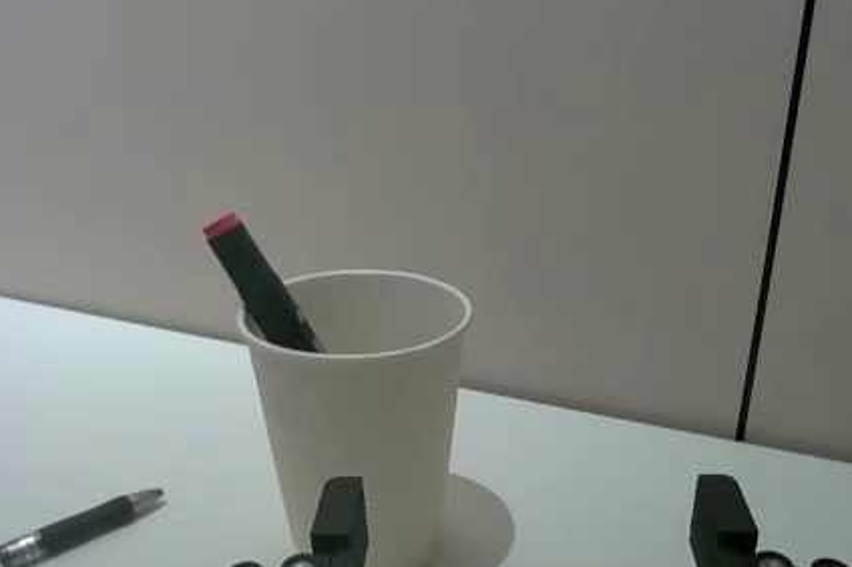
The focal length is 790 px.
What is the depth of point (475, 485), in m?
0.398
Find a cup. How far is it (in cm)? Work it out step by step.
Position in the image: (362, 407)
Edges: (263, 414), (451, 440)
Size in the image = √((451 − 263)² + (440 − 414)²) = 190 px
True size ≈ 7.2 cm
Depth = focal length × true size / size in the image = 790 × 7.2 / 190 = 29.9 cm
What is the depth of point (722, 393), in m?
0.440
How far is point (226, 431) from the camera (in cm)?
44.2
